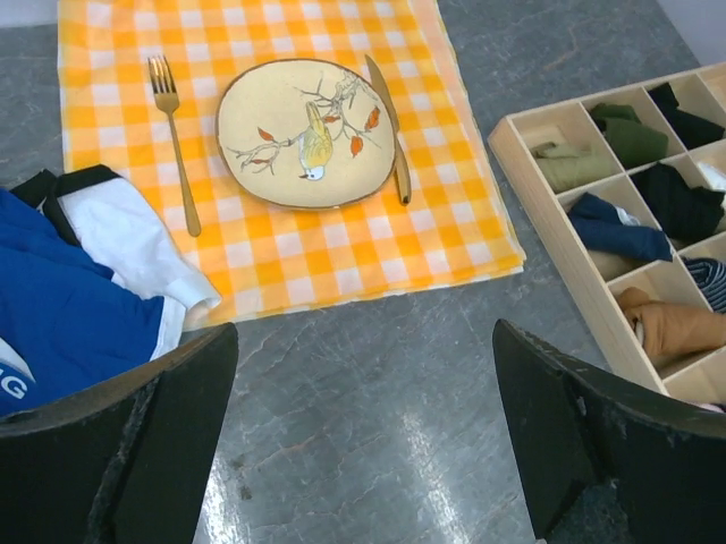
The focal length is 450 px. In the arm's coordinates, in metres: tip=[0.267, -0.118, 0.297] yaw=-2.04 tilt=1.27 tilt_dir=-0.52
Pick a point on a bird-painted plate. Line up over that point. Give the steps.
Bird-painted plate: at (306, 136)
Going straight down, the gripper lands at: (312, 409)
Offset right in the picture ≈ -0.022 m
Offset up in the picture ≈ 0.289 m
Picture right, in the arm's axes = (cos(yaw), sin(yaw)) = (cos(-2.04), sin(-2.04)) = (-0.452, -0.892)
Picture up, in the arm's axes = (-sin(yaw), cos(yaw)) = (0.892, -0.452)
Move = offset right · picture right + offset up · picture up = -0.022 · (-0.452, -0.892) + 0.289 · (0.892, -0.452) = (0.268, -0.111) m
Target = tip + move = (0.267, -0.118) + (0.268, -0.111) = (0.535, -0.229) m
Length of the move = √(0.268² + (-0.111)²) = 0.290 m
Already lined up (within 0.02 m)? 0.290 ≥ 0.02, so no
